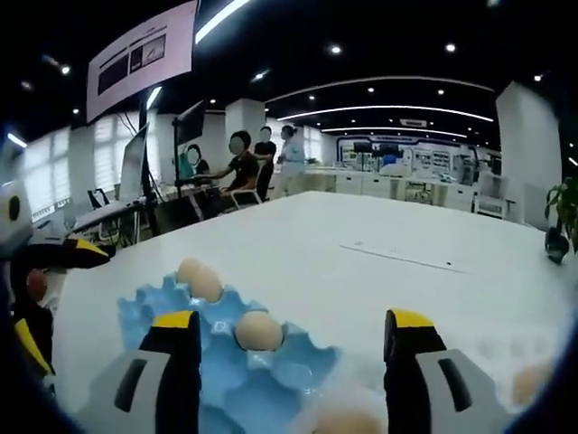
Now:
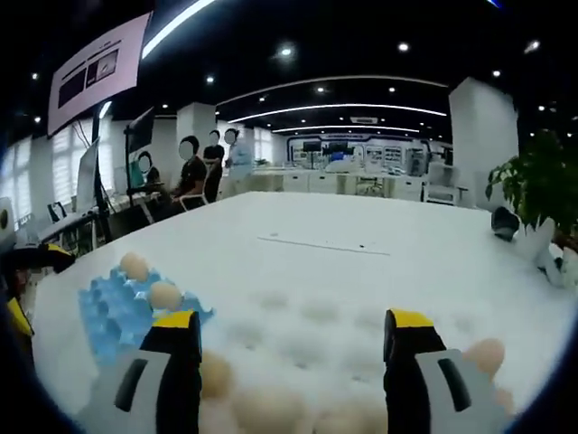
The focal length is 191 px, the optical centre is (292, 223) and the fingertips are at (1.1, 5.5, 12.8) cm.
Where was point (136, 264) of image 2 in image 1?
[202, 276]
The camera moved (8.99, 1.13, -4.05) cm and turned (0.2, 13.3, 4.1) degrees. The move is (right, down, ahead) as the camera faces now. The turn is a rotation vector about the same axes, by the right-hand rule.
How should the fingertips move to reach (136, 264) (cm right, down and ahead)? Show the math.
Match in image 1: (202, 276)
Lens distortion: too large to triangulate
Estimated depth ≈ 20.8 cm
Right of the camera ≈ -22.9 cm
Down from the camera ≈ 6.0 cm
From the fingertips = (right, down, depth) − fingertips = (-22.9, 6.0, 20.8) − (1.1, 5.5, 12.8) = (-24.0, 0.5, 8.0) cm
Would closing now pinch that exact spot? no
